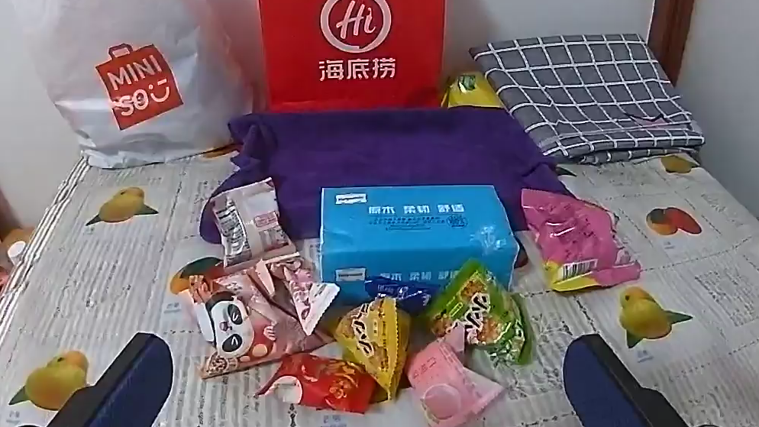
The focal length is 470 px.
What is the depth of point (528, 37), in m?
0.665
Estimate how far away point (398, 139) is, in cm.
59.6
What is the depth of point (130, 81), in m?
0.497
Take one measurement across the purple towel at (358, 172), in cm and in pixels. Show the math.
Actual span ≈ 34.4 cm
Edge pixels: (230, 177), (551, 167)
Apparent span = √((551 - 230)² + (177 - 167)²) = 321 px
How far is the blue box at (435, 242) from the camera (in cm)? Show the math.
Actual span ≈ 15.3 cm
Edge pixels: (320, 245), (515, 240)
Apparent span = √((515 - 320)² + (245 - 240)²) = 195 px
Distance = focal length × actual span / apparent span = 470 × 15.3 / 195 = 36.9 cm
